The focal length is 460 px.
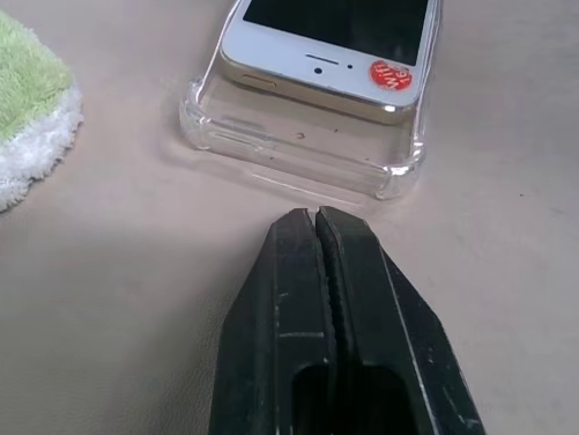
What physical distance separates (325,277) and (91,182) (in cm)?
6.0

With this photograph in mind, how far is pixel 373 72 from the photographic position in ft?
0.40

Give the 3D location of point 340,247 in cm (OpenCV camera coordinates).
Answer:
(0.9, 0.5, 8.3)

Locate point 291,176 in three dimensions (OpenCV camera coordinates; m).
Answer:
(0.000, -0.010, 0.108)

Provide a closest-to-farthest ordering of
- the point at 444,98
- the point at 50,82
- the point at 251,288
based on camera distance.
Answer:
the point at 251,288 < the point at 50,82 < the point at 444,98

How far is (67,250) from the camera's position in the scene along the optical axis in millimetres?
92

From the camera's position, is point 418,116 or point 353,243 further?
point 418,116

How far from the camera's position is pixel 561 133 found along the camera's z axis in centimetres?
12.3

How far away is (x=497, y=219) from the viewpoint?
0.11 metres

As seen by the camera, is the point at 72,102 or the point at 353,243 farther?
the point at 72,102

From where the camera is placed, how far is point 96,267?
3.57 inches

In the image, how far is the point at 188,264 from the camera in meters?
0.09

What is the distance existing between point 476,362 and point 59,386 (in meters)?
0.08

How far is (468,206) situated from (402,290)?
4.7cm

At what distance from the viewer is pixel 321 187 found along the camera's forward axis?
107 millimetres

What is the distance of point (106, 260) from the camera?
0.09 metres

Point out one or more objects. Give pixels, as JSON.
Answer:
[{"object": "clear plastic phone case", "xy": [299, 146]}]

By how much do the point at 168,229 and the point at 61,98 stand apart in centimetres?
4.2
